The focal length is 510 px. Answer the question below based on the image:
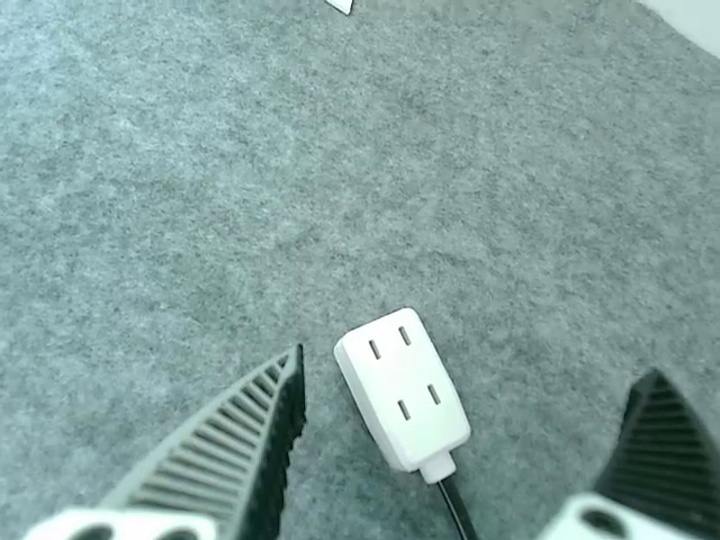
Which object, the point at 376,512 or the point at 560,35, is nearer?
the point at 376,512

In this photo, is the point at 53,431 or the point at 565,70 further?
the point at 565,70

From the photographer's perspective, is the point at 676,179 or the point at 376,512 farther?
the point at 676,179

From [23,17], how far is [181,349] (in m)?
0.119

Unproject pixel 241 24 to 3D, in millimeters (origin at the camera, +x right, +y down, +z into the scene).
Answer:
(-38, -85, 181)

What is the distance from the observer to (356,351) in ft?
0.455

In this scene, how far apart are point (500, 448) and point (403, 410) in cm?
4.3

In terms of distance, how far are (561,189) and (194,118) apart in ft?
0.433

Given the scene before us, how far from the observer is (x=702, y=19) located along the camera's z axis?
23.7 centimetres

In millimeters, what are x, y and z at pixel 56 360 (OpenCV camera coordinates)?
(-79, 26, 139)

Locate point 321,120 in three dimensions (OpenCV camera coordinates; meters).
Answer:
(-0.010, -0.051, 0.179)

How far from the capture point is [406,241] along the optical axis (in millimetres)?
170

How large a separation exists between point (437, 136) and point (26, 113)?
0.441 feet

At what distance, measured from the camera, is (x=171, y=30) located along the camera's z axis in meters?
0.175

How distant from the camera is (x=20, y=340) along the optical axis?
0.139m

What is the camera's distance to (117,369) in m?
0.142

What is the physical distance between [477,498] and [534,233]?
0.293 feet

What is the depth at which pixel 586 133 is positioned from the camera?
206 mm

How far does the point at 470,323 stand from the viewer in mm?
167

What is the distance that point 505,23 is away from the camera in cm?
22.0

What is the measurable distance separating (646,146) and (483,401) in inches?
5.11
